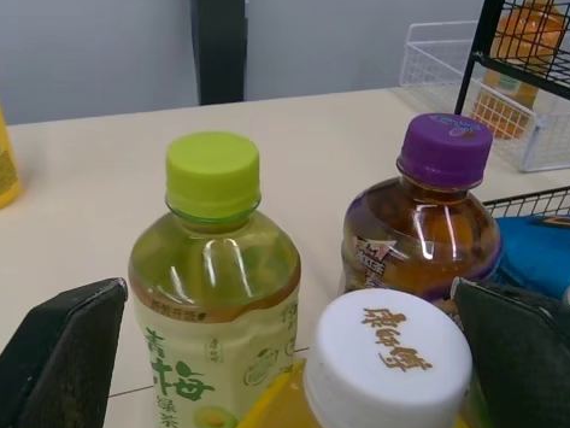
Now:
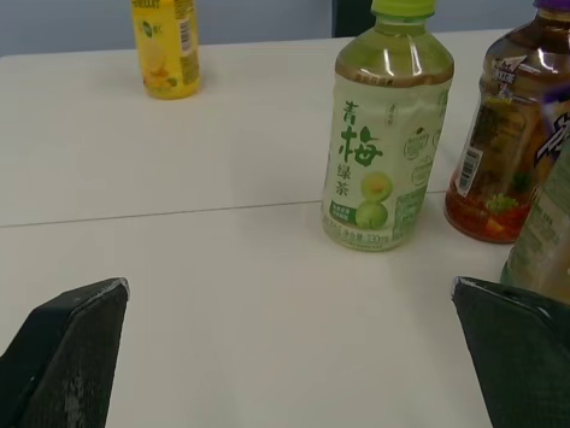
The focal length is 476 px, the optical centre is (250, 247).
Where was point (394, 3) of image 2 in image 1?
[197, 201]
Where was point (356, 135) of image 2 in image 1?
[170, 369]
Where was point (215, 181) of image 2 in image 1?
hidden
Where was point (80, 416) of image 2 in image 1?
on the gripper
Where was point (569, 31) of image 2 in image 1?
[445, 206]
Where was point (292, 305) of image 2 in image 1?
out of view
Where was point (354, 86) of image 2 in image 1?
[153, 314]
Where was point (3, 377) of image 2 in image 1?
on the gripper
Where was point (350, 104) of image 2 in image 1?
[152, 333]
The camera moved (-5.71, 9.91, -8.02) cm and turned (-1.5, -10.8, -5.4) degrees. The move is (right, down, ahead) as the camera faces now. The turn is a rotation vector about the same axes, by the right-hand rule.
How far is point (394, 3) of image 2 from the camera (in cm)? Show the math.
In image 1: (197, 201)
Lens distortion: small
Without the rotation = (197, 201) rotated by (1.5, 10.8, 5.4) degrees = (292, 188)
Shift in y = 188 - 3 = 185 px
Pixels from centre = 188 - 247 = -59 px
Depth = (focal length * move down - pixels from centre * move ahead) / shift = (476 * 9.91 - (-59) * (-8.02)) / 185 = (4717.16 - 473.18) / 185 = 4243.98 / 185 = 22.9 cm
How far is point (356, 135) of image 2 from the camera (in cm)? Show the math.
In image 1: (170, 369)
Lens distortion: small
Without the rotation = (170, 369) rotated by (1.5, 10.8, 5.4) degrees = (250, 350)
Shift in y = 350 - 135 = 215 px
Pixels from centre = 350 - 247 = 103 px
Depth = (focal length * move down - pixels from centre * move ahead) / shift = (476 * 9.91 - 103 * (-8.02)) / 215 = (4717.16 - (-826.06)) / 215 = 5543.22 / 215 = 25.8 cm
